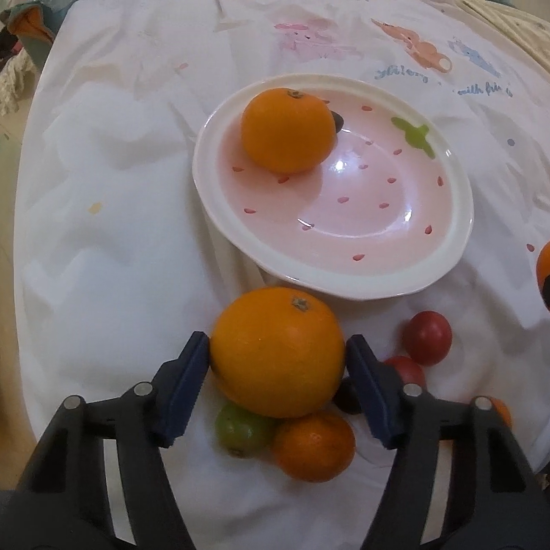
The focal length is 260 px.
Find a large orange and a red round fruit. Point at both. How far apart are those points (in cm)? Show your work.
Large orange: at (276, 344), depth ≈ 9.6 cm
Red round fruit: at (427, 335), depth ≈ 12.6 cm
Offset across the image ≈ 8.5 cm
Depth offset = 12.6 - 9.6 = 3.0 cm
Straight-line distance = √(offset across the image² + depth offset²) = √(8.5² + 3.0²) = 9.0 cm
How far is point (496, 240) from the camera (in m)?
0.155
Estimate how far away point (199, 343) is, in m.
0.103
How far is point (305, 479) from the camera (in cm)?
9.4
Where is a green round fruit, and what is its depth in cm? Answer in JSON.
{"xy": [243, 432], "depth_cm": 10.5}
